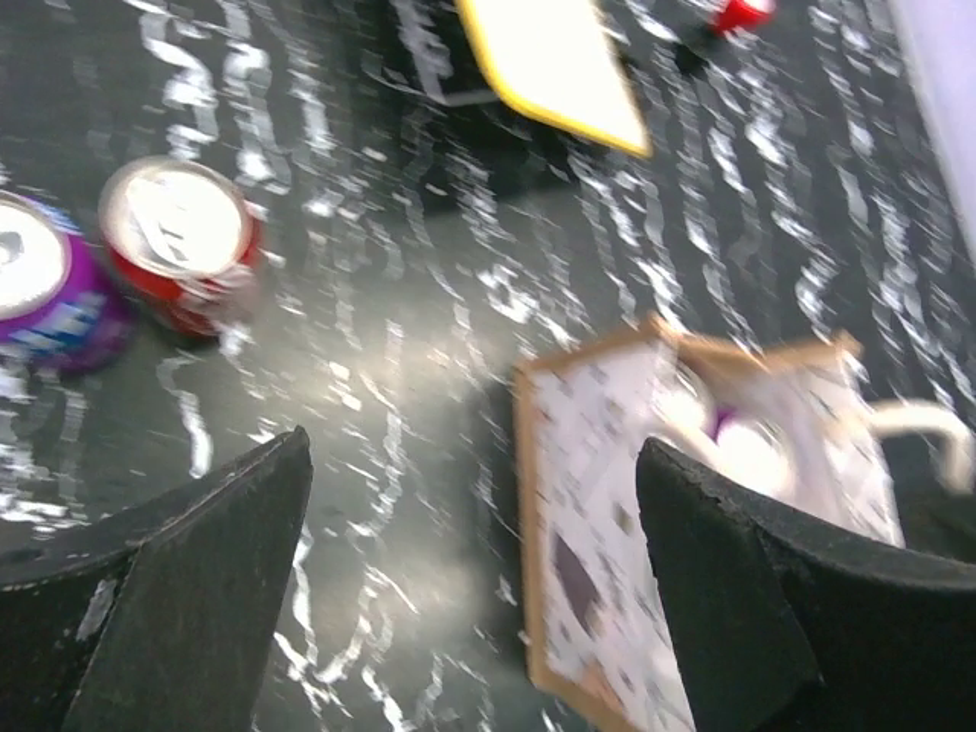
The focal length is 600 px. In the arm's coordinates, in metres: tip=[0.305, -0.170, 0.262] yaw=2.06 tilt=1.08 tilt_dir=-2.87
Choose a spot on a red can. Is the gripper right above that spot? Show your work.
Red can: pixel (180, 232)
Going straight down, the gripper lands at: (332, 461)
Error right in the picture ≈ -0.084 m
Error up in the picture ≈ 0.095 m
Picture right, in the arm's axes = (cos(yaw), sin(yaw)) = (cos(2.06), sin(2.06)) = (-0.470, 0.883)
Picture up, in the arm's axes = (-sin(yaw), cos(yaw)) = (-0.883, -0.470)
Move = error right · picture right + error up · picture up = -0.084 · (-0.470, 0.883) + 0.095 · (-0.883, -0.470) = (-0.044, -0.119) m
Target = tip + move = (0.305, -0.170) + (-0.044, -0.119) = (0.261, -0.289) m
Distance to move = √((-0.044)² + (-0.119)²) = 0.127 m
Lined up (within 0.02 m)? 0.127 ≥ 0.02, so no
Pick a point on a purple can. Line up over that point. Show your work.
Purple can: pixel (66, 319)
Going straight down, the gripper lands at: (332, 461)
Error right in the picture ≈ -0.128 m
Error up in the picture ≈ 0.058 m
Picture right, in the arm's axes = (cos(yaw), sin(yaw)) = (cos(2.06), sin(2.06)) = (-0.470, 0.883)
Picture up, in the arm's axes = (-sin(yaw), cos(yaw)) = (-0.883, -0.470)
Move = error right · picture right + error up · picture up = -0.128 · (-0.470, 0.883) + 0.058 · (-0.883, -0.470) = (0.009, -0.140) m
Target = tip + move = (0.305, -0.170) + (0.009, -0.140) = (0.314, -0.310) m
Distance to move = √(0.009² + (-0.140)²) = 0.140 m
Lined up before the move (within 0.02 m)? 0.140 ≥ 0.02, so no
